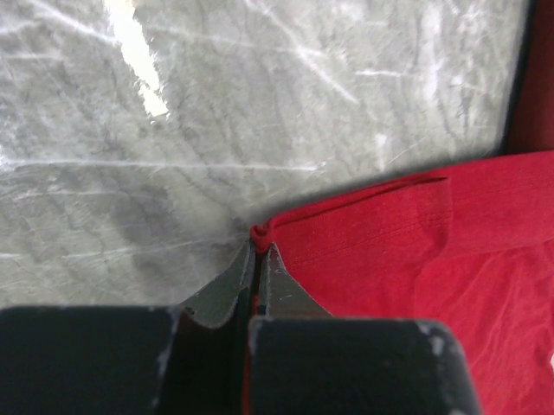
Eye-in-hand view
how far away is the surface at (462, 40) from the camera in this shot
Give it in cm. 19.4 centimetres
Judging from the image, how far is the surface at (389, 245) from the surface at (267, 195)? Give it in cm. 8.3 centimetres
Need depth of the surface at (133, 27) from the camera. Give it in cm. 12.0 centimetres
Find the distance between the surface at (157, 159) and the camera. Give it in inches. 5.4 inches
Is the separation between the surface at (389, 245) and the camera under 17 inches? yes
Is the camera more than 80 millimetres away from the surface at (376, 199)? yes
